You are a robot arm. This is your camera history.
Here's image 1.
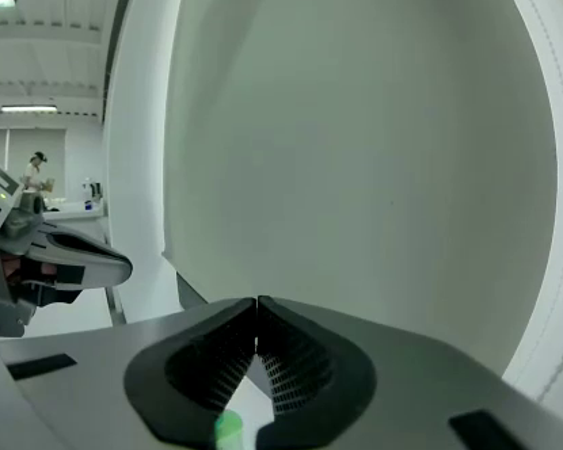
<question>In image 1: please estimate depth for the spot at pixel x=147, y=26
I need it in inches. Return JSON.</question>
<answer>{"answer_in": 15.6}</answer>
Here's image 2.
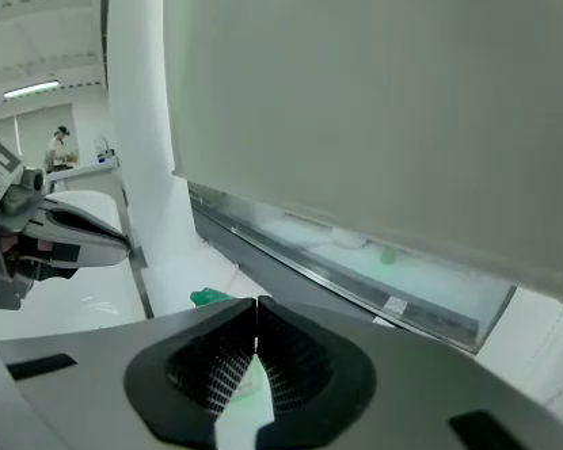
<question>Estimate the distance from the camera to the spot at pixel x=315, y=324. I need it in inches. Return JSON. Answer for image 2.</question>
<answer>{"answer_in": 3.3}</answer>
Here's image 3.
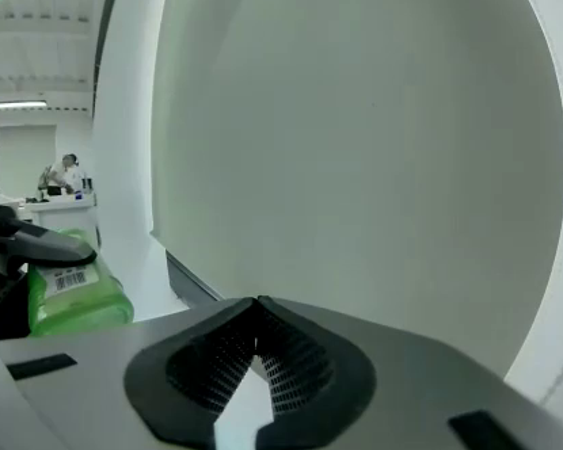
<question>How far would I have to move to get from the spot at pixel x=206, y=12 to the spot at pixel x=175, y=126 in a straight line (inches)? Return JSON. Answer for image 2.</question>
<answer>{"answer_in": 13.3}</answer>
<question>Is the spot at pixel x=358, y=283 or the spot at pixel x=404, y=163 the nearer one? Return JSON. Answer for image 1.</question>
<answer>{"answer": "spot at pixel x=404, y=163"}</answer>
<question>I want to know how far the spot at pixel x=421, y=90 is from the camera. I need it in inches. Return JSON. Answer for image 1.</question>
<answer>{"answer_in": 5.2}</answer>
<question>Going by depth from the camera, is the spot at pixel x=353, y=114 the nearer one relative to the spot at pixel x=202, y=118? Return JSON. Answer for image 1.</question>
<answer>{"answer": true}</answer>
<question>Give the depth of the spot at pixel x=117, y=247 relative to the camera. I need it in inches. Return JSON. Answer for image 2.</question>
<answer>{"answer_in": 6.7}</answer>
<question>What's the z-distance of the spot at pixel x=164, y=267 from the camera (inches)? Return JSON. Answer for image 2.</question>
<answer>{"answer_in": 25.1}</answer>
